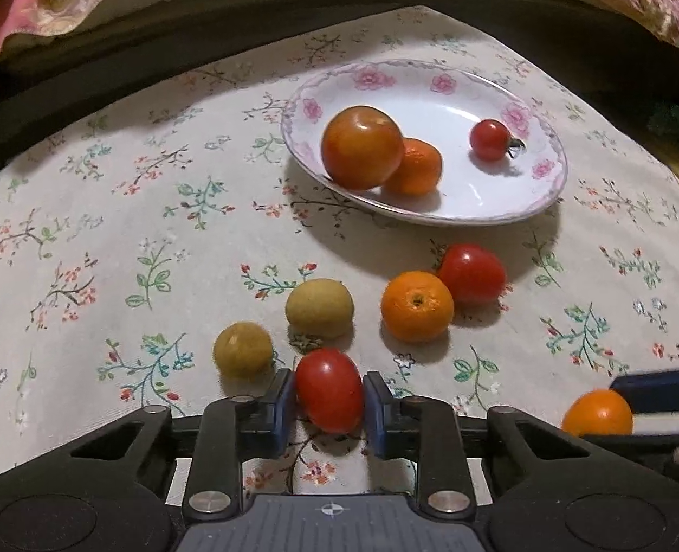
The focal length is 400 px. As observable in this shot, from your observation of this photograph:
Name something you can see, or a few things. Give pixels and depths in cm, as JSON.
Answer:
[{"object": "orange mandarin", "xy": [598, 412], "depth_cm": 12.5}, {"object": "cherry tomato", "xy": [491, 138], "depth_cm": 24.2}, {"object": "white flowered plate", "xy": [539, 192], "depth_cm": 21.7}, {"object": "red tomato", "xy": [472, 273], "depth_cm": 18.2}, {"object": "large orange-red tomato", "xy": [362, 147], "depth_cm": 18.6}]

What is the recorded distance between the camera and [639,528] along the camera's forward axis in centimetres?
4.2

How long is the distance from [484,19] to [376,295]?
17.47 inches

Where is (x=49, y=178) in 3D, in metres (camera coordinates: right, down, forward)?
(-0.232, -0.081, 0.257)

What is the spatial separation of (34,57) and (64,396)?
322mm

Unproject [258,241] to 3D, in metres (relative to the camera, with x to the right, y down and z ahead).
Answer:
(-0.045, -0.019, 0.221)

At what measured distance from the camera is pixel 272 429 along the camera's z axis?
10.1 cm

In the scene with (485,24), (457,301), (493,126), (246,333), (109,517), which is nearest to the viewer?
(109,517)

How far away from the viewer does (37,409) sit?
0.139 meters

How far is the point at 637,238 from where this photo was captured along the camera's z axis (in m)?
0.231

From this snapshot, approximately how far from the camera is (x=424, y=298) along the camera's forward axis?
172mm

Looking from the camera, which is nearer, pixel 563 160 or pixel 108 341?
pixel 108 341

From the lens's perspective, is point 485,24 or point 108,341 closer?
point 108,341

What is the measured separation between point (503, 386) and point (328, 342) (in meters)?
0.085

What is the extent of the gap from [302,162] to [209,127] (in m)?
0.122

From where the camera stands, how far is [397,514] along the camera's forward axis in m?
0.056

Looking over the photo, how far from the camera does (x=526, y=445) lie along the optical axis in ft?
0.238

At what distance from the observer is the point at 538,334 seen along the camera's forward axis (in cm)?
18.9
